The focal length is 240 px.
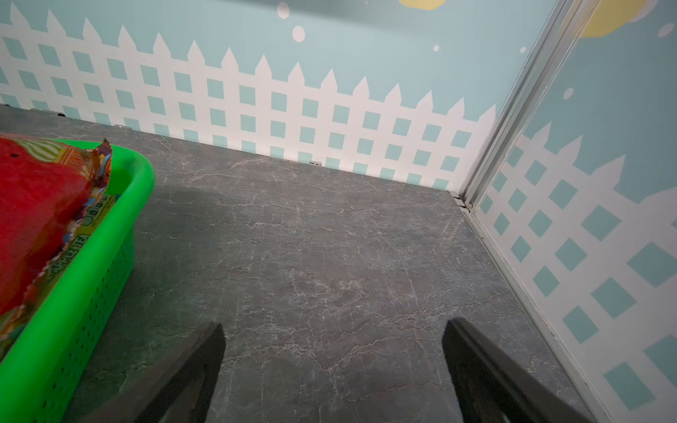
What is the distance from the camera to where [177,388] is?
0.066 meters

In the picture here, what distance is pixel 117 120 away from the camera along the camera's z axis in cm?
49.4

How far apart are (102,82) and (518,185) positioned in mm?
794

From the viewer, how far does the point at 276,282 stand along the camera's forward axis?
249 millimetres

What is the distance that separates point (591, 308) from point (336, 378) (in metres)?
0.314

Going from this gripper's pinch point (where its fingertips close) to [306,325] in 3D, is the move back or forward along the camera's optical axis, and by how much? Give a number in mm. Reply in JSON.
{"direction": "forward", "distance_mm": 124}

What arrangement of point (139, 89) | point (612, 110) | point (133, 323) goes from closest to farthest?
1. point (133, 323)
2. point (612, 110)
3. point (139, 89)

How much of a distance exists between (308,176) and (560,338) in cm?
42.0

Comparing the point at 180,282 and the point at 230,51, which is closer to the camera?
the point at 180,282

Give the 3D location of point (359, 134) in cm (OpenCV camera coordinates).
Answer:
(5.4, -13.6, 48.3)

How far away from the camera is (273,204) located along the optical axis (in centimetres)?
35.3

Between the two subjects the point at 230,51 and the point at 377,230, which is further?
the point at 230,51

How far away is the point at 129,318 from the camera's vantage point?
19.7 cm

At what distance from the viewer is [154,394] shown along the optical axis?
56mm

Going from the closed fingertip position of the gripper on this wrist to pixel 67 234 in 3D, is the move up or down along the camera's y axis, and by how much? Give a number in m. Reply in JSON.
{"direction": "up", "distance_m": 0.035}

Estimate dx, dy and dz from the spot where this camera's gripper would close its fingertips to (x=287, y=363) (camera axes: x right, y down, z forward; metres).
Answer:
(-0.038, 0.068, 0.097)

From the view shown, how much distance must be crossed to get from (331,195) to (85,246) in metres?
0.300

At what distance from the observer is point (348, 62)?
419mm

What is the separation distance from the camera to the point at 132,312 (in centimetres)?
20.0

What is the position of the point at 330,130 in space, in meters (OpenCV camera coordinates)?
(-0.005, -0.143, 0.482)

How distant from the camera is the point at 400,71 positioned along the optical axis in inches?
16.60

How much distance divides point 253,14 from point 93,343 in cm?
44.8

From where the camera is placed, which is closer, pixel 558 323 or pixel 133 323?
pixel 133 323

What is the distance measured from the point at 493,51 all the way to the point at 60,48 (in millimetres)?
771

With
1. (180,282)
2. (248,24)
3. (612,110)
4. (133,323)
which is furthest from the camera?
(248,24)

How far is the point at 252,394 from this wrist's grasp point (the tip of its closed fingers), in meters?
0.124

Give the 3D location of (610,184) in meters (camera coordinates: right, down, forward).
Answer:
(0.327, -0.023, 0.278)
